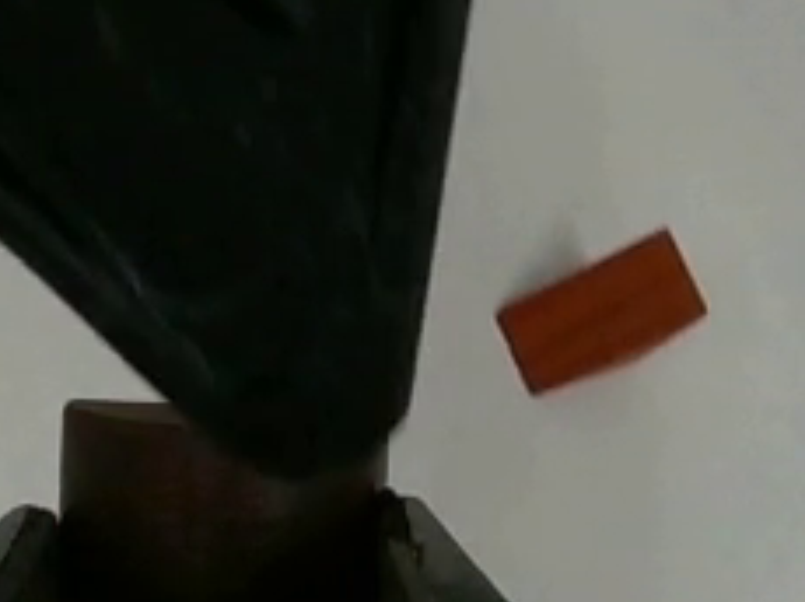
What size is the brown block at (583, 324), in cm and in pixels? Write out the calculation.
True size ≈ 5.5 cm
Endpoints: (516, 357), (686, 276)
Size in pixels = √((686 − 516)² + (357 − 276)²) = 188 px
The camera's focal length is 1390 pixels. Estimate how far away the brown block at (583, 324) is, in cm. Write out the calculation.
Distance = focal length × true size ÷ size in pixels = 1390 × 5.5 ÷ 188 = 40.7 cm
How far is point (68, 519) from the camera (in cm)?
14.4
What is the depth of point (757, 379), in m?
0.444
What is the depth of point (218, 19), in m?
0.085
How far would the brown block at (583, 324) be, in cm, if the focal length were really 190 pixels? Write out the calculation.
Distance = focal length × true size ÷ size in pixels = 190 × 5.5 ÷ 188 = 5.6 cm
